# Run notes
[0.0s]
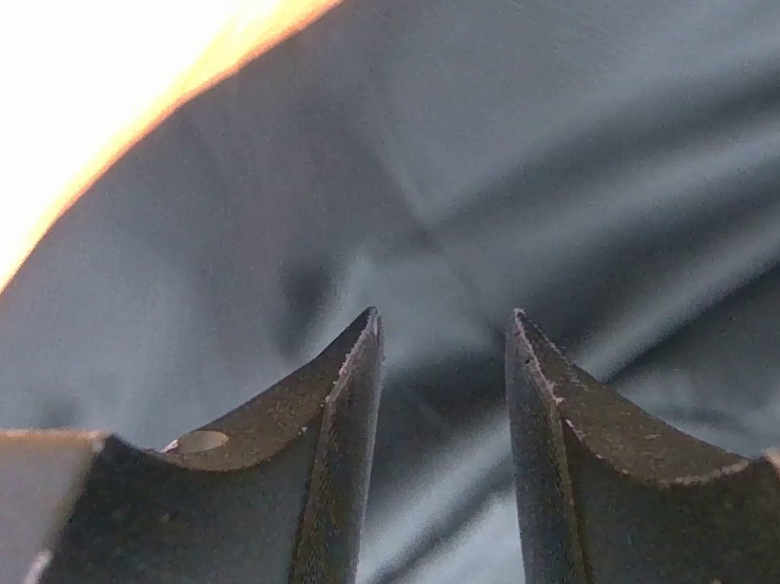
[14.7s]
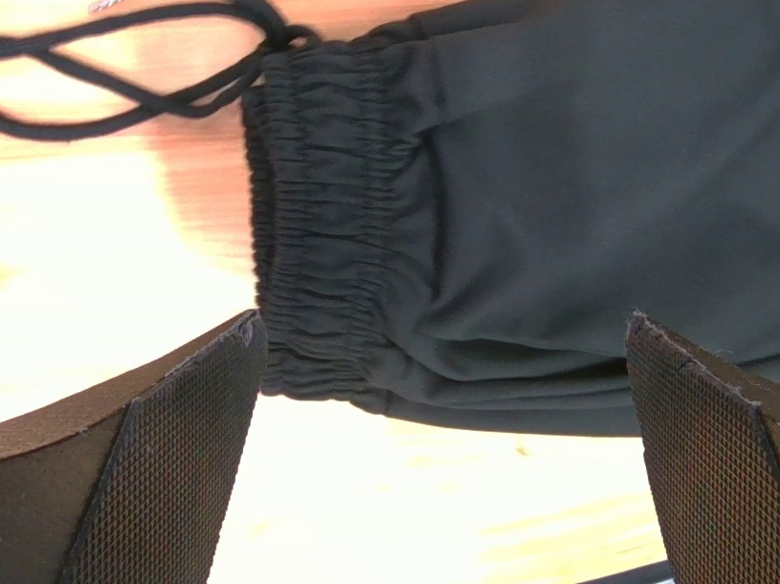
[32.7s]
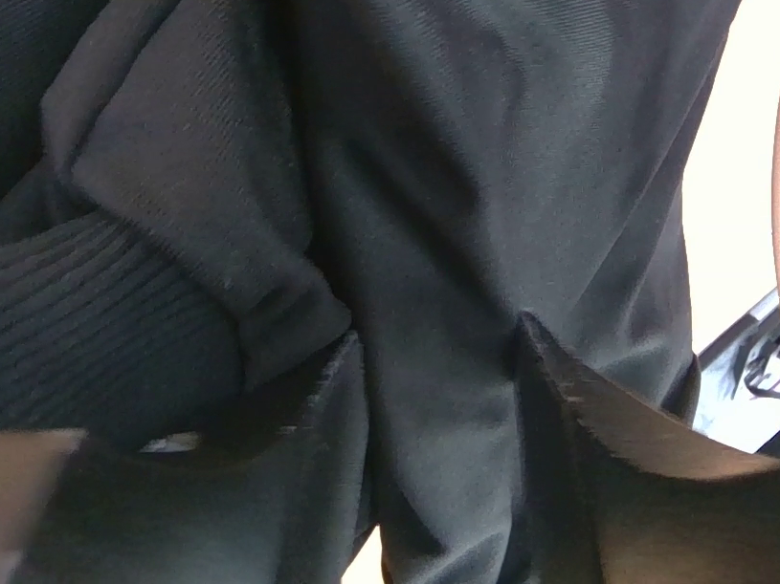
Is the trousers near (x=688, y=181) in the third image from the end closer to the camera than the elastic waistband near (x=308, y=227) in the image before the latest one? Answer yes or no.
Yes

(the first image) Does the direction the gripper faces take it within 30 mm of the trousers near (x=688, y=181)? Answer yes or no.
No

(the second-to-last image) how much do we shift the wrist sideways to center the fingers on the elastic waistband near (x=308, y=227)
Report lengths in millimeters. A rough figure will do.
46 mm left

